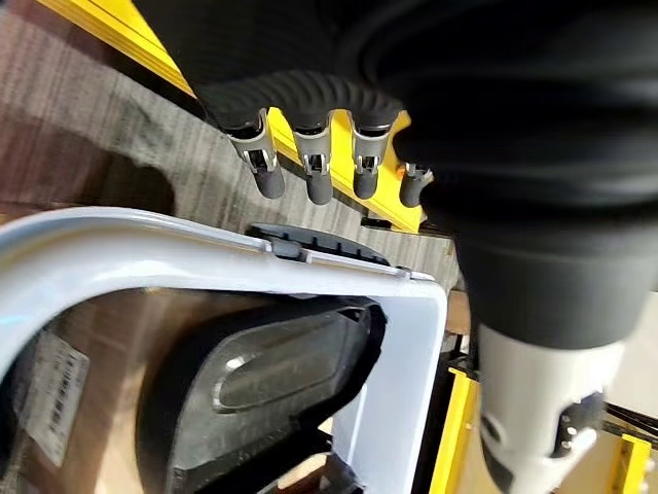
Query: is the spot at pixel column 52, row 449 behind the spot at pixel column 63, row 43 depth-wise
Answer yes or no.
Result: No
Query: Compute the depth of the spot at pixel column 74, row 368 in camera coordinates. Tell me briefly.
Result: Around 224 mm.
Query: Ranking the spot at pixel column 492, row 388 and the spot at pixel column 122, row 257 by distance from the camera, which comes out farther? Tell me briefly.
Result: The spot at pixel column 122, row 257 is further.
Query: When you look at this photo, can you tell me which of the two, the spot at pixel column 289, row 57 or the spot at pixel column 74, row 180, is positioned farther away from the camera that took it? Tell me briefly.
Result: the spot at pixel column 74, row 180
Query: how far is the spot at pixel column 52, row 449 from the spot at pixel column 74, row 368 in real life
Tell me briefly.
Result: I'd say 60 mm.
